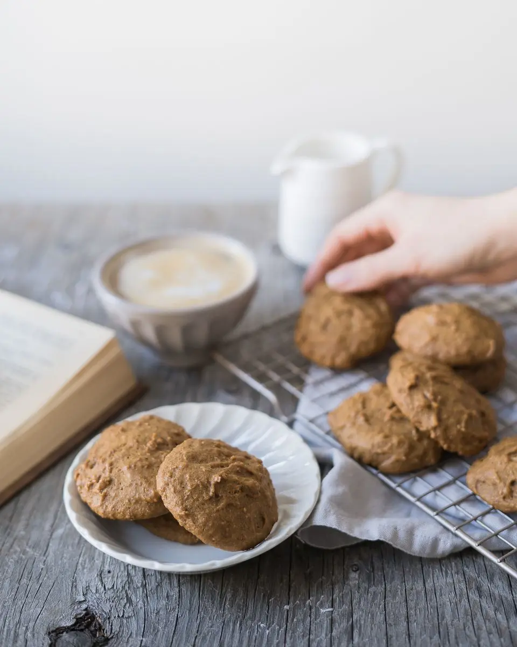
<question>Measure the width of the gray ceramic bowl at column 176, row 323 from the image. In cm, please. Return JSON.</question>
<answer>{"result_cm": 11.2}</answer>
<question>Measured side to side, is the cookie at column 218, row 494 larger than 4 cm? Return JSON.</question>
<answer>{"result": true}</answer>
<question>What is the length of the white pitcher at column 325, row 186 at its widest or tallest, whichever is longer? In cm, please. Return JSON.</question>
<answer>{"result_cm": 12.0}</answer>
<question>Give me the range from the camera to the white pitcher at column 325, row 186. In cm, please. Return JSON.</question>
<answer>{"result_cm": 89.6}</answer>
